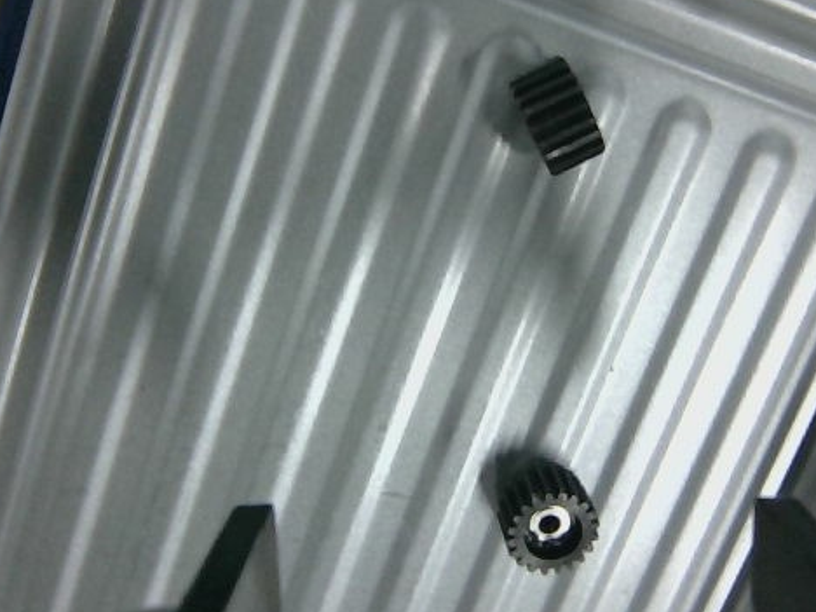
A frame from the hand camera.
Grasp planning: width of the gear near <548, 516>? No need to be exact.
Answer:
2 cm
How far back from the lens is the ribbed metal tray? No need to be exact.
Answer:
18 cm
